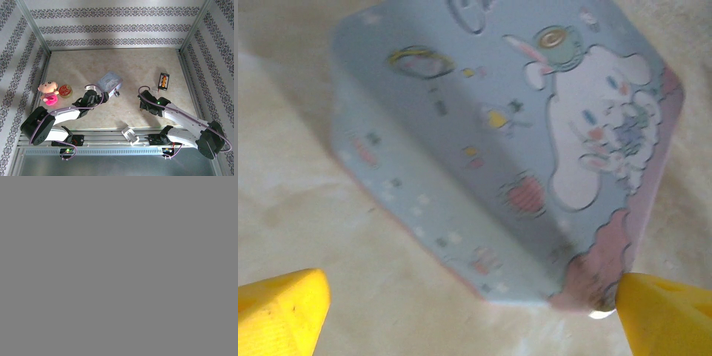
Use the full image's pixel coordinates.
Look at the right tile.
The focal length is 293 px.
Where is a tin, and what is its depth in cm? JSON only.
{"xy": [490, 142], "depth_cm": 9.9}
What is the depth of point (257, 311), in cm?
6.3
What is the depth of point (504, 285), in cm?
12.6
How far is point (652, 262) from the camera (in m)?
0.23
